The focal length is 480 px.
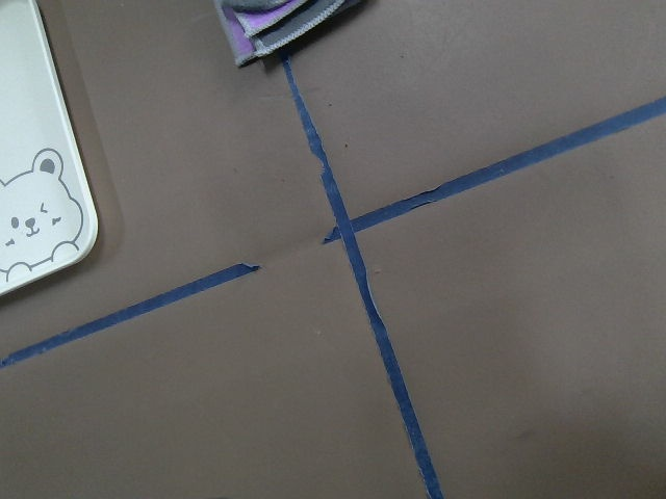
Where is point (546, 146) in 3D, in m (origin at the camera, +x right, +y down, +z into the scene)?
(0.140, -0.067, 0.317)

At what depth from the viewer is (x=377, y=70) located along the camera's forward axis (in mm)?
349

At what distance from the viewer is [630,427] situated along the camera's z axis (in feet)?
0.98

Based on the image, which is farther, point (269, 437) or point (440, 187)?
point (269, 437)

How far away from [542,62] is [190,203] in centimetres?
27.7

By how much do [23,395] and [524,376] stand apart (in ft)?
1.39

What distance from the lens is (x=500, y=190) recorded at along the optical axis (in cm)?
32.4

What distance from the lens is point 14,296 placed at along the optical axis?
0.43m

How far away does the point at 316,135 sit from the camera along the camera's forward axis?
0.36 m

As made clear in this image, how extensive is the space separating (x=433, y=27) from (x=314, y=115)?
10.4cm

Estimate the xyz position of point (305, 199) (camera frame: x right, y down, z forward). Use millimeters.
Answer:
(-22, -37, 362)

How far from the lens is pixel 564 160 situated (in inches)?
12.35

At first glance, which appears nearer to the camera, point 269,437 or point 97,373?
point 269,437

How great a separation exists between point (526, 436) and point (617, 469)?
0.185 feet

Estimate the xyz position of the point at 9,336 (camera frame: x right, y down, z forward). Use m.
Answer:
(-0.295, 0.080, 0.436)

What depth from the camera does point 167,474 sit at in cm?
38.8

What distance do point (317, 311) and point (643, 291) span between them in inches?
8.43

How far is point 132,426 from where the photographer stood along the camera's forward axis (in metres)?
0.40

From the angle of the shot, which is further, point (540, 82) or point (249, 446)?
point (249, 446)

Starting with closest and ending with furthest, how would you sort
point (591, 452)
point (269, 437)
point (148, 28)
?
point (591, 452) → point (269, 437) → point (148, 28)

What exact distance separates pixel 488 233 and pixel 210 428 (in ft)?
0.85

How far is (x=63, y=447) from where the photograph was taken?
417 millimetres

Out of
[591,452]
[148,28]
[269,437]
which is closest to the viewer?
[591,452]
